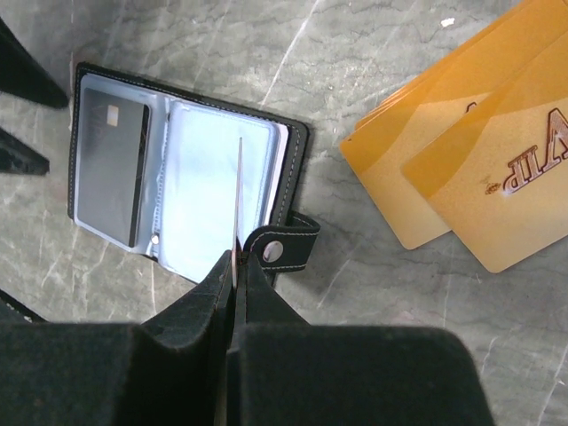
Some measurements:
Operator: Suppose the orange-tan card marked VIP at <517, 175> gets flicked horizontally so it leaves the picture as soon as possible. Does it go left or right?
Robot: right
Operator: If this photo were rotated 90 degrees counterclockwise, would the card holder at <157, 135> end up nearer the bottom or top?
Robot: bottom
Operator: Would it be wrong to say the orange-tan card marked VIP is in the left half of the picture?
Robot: yes
